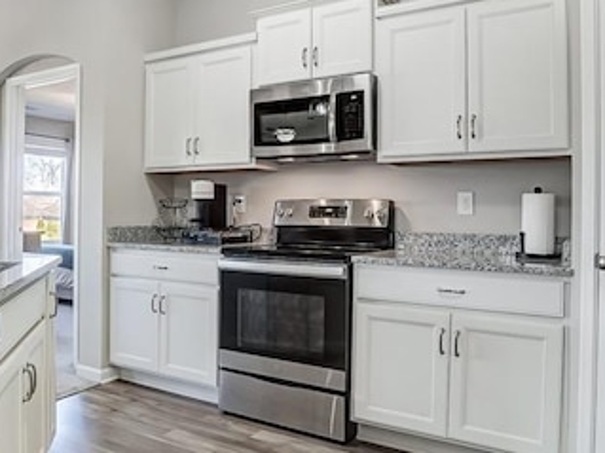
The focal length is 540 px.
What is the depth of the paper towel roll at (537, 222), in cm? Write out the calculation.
Endpoints: (538, 187), (537, 257)
Real size ≈ 30.9 cm
Apparent size = sqrt((538 - 537)^2 + (257 - 187)^2) = 70 px
Distance = focal length * real size / apparent size = 540 * 30.9 / 70 = 238.4 cm
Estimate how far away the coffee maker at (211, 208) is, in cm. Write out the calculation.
Endpoints: (209, 180), (209, 229)
Real size ≈ 32.5 cm
Apparent size = 229 - 180 = 49 px
Distance = focal length * real size / apparent size = 540 * 32.5 / 49 = 358.2 cm
